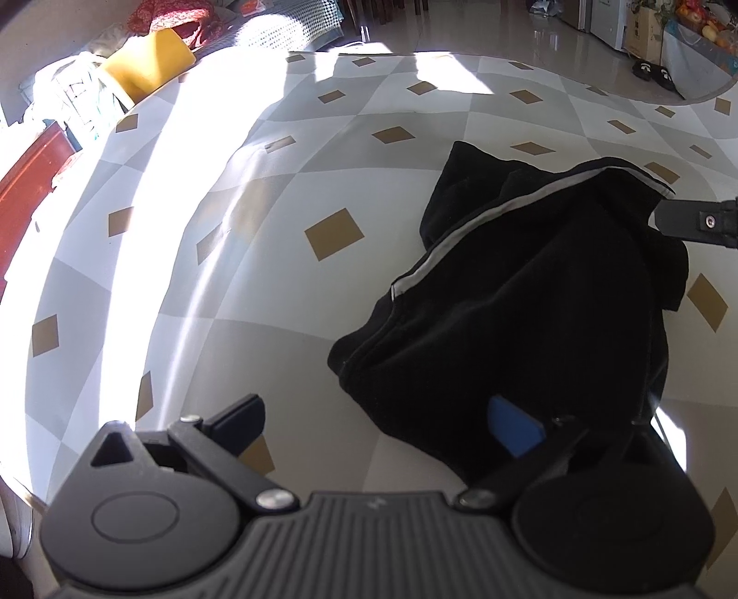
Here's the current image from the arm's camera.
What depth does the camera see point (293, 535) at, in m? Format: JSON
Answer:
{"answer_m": 0.050}
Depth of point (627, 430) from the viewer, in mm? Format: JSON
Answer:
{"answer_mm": 78}
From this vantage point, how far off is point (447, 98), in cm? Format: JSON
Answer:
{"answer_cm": 43.2}
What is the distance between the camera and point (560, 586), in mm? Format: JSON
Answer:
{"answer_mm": 35}
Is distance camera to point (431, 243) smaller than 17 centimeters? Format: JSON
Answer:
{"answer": false}
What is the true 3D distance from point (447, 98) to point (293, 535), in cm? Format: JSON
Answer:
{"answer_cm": 54.3}
